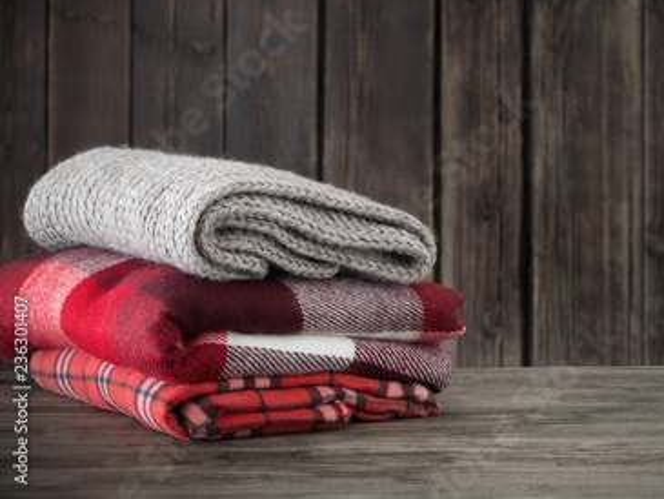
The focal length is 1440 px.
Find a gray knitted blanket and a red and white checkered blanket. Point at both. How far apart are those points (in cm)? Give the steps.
Gray knitted blanket: at (224, 217), depth ≈ 113.8 cm
Red and white checkered blanket: at (228, 397), depth ≈ 113.4 cm
Difference in the image plane ≈ 14.2 cm
Depth difference = 113.8 − 113.4 = 0.4 cm
Distance = √(difference in the image plane² + depth difference²) = √(14.2² + 0.4²) = 14.2 cm
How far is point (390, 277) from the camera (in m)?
1.235
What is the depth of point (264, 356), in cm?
115.3
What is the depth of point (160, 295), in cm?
112.0
